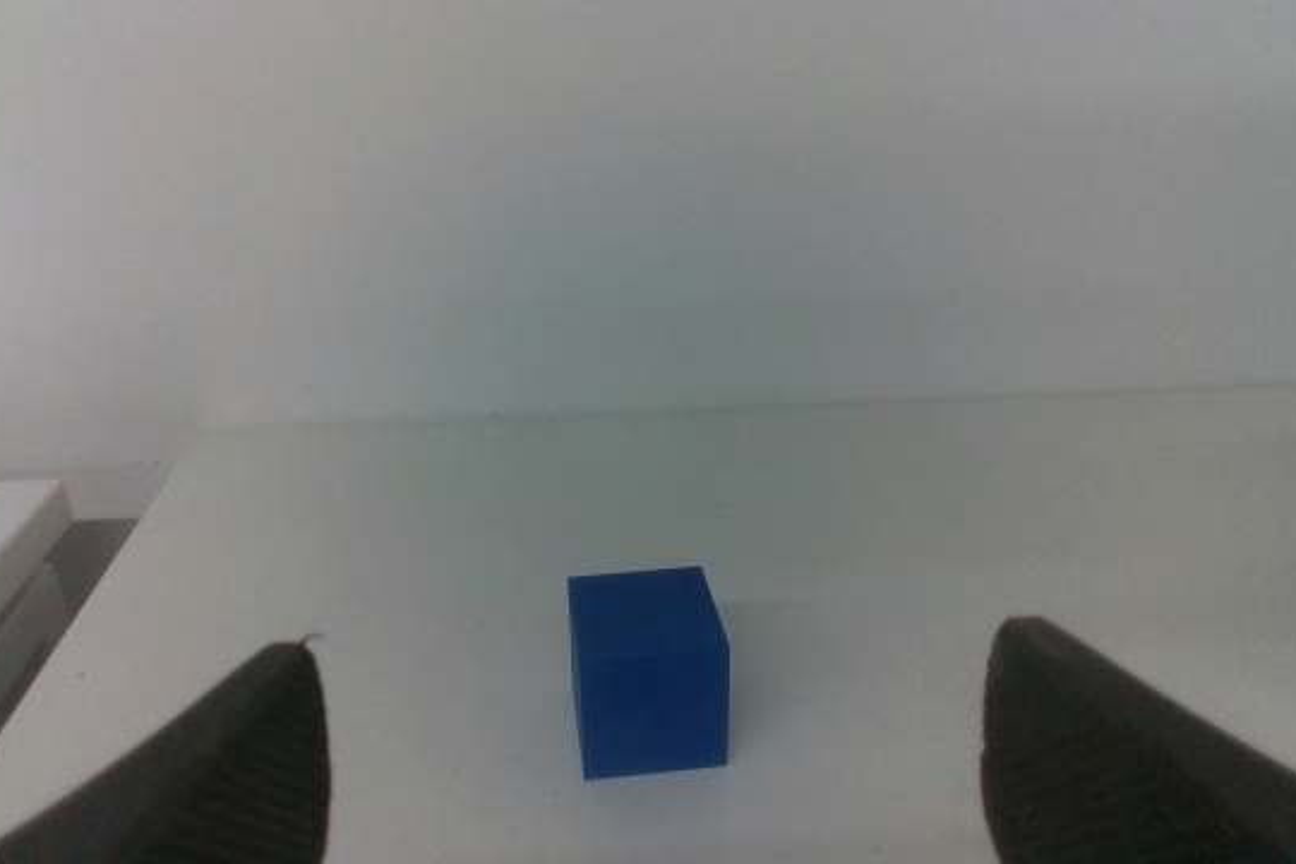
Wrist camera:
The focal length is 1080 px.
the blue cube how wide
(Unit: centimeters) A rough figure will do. 5 centimeters
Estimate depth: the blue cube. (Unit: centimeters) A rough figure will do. 35 centimeters
